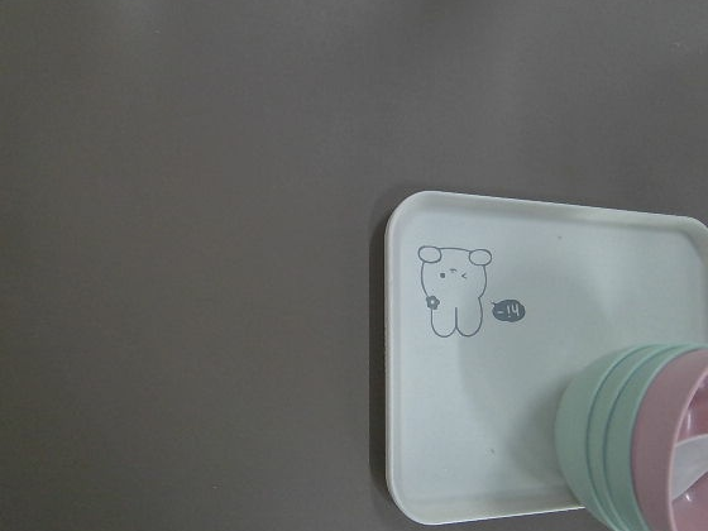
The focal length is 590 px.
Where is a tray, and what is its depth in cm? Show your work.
Pixel: (549, 286)
Edge pixels: (546, 202), (546, 511)
Span in pixels = 511 - 202 = 309 px
True span ≈ 22.3 cm
Distance from the camera = focal length × true span / span in pixels = 590 × 22.3 / 309 = 42.6 cm
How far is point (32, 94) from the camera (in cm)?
32.9
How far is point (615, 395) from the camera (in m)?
0.36
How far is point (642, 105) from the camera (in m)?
0.48
